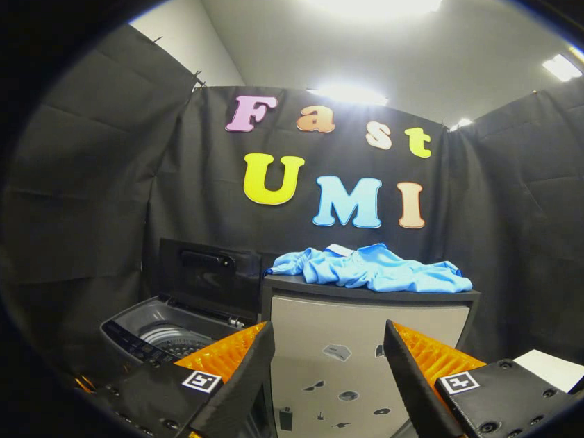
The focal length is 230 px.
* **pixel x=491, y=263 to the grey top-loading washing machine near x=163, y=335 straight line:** 144.4 centimetres
